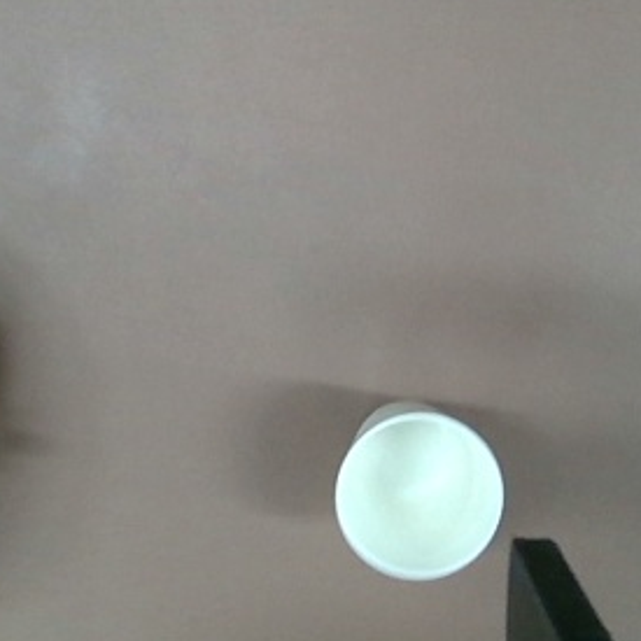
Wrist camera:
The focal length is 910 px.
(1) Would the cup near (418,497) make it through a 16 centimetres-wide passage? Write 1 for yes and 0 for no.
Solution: 1
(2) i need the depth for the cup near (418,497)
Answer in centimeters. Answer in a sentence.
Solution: Relative to the camera, the cup near (418,497) sits at a depth of 42.2 centimetres.
